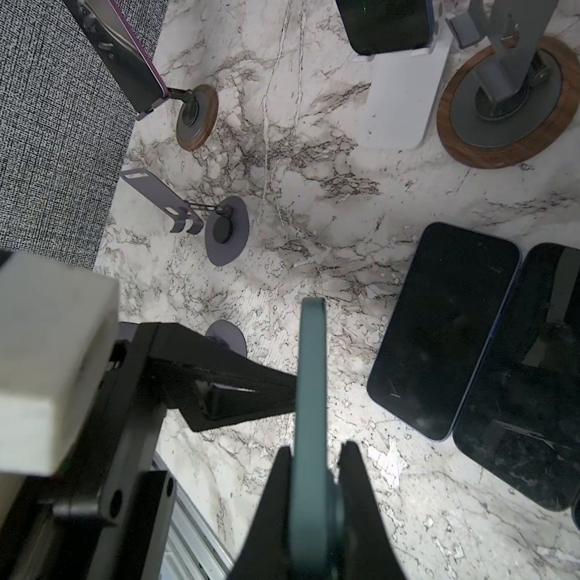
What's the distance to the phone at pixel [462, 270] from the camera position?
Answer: ~9.5 inches
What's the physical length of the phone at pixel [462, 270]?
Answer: ~5.7 inches
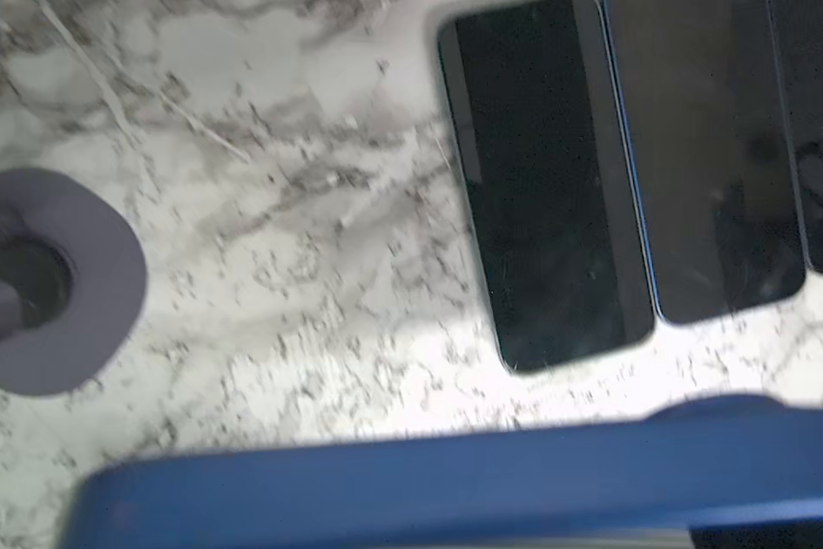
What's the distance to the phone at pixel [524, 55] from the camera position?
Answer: ~9.5 inches
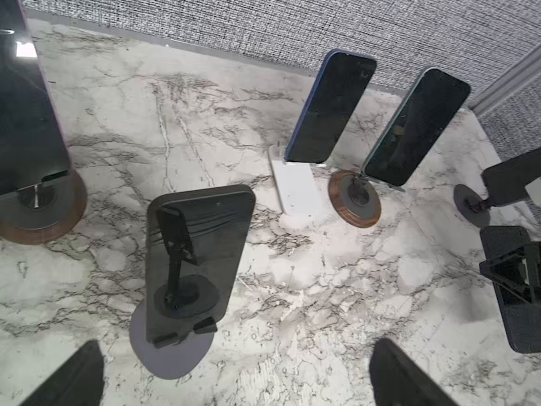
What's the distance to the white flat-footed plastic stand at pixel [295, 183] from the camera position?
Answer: ~18.2 inches
